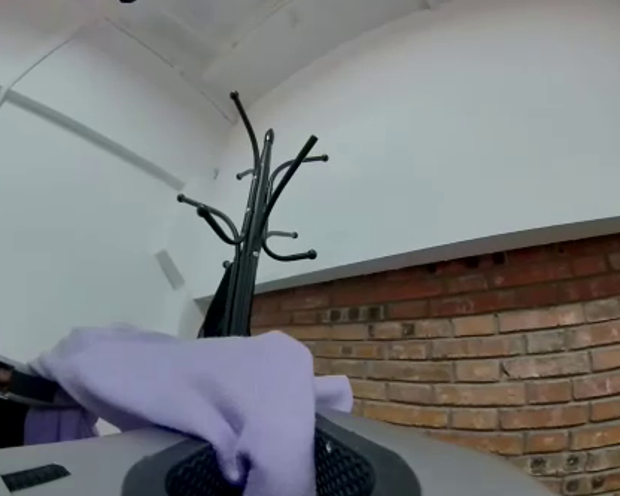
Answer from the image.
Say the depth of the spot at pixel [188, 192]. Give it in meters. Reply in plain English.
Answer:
The z-distance from the camera to the spot at pixel [188, 192] is 1.30 meters.
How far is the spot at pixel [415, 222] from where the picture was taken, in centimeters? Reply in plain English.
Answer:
The depth of the spot at pixel [415, 222] is 57 centimeters.
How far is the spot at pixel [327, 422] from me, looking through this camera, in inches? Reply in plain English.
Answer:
The z-distance from the camera to the spot at pixel [327, 422] is 3 inches.
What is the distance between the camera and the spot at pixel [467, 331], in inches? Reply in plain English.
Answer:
Seen from the camera, the spot at pixel [467, 331] lies at a depth of 20 inches.
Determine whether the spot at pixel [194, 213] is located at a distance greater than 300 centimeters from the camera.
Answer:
No
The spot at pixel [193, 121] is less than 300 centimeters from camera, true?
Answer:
Yes
